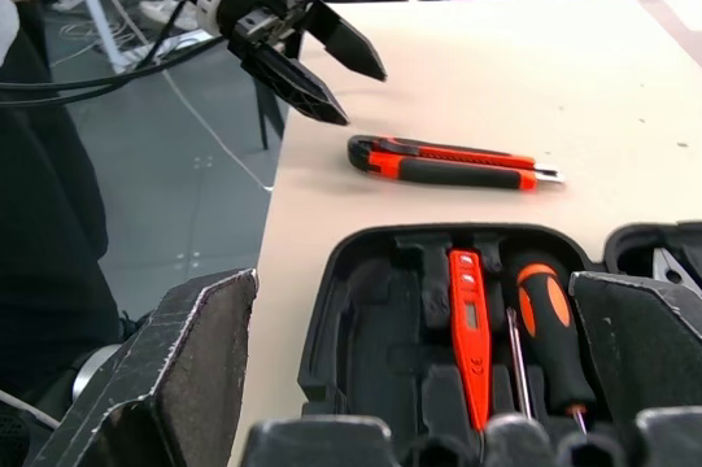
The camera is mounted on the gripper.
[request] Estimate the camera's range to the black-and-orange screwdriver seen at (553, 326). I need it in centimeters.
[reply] 25 centimeters
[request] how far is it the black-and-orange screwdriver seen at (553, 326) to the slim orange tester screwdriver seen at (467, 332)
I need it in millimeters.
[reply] 41 millimeters
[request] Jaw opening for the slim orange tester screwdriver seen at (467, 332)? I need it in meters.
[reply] 0.02 meters
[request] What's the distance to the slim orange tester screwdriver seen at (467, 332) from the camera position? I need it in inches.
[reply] 10 inches
